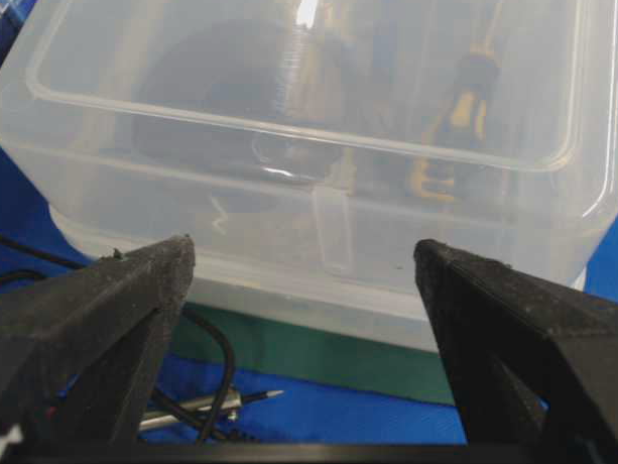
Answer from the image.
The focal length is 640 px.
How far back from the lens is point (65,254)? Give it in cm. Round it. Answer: 31 cm
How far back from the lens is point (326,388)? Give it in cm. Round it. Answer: 28 cm
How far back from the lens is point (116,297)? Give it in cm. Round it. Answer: 11 cm
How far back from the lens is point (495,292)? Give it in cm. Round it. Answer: 11 cm
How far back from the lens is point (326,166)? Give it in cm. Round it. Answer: 17 cm
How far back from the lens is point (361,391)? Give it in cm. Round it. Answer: 28 cm
